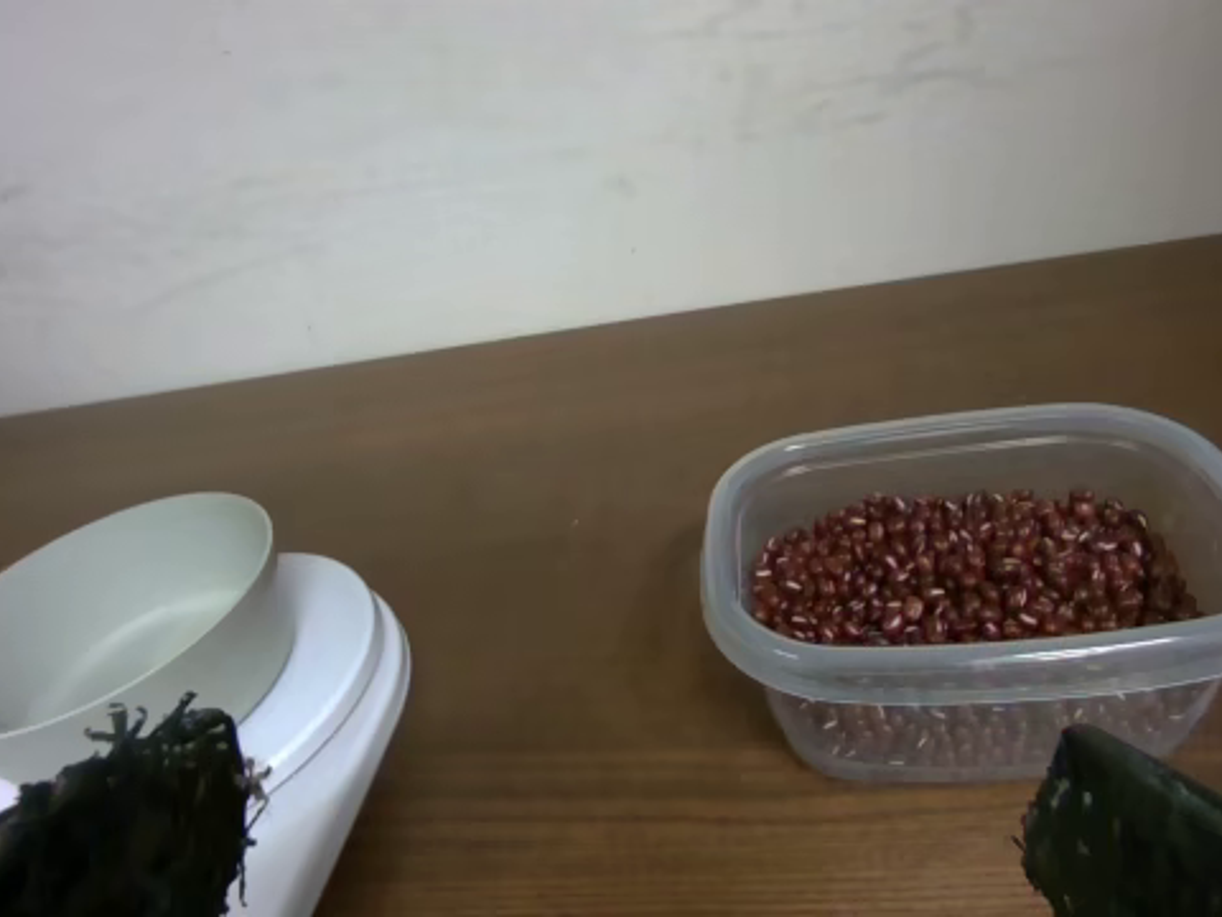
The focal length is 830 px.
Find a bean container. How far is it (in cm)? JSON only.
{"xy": [950, 711], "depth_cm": 21.8}
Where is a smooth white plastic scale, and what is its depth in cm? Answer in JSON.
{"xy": [316, 729], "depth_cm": 27.7}
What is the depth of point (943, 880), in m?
0.234
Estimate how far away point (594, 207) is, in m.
0.577
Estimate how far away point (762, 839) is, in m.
0.254
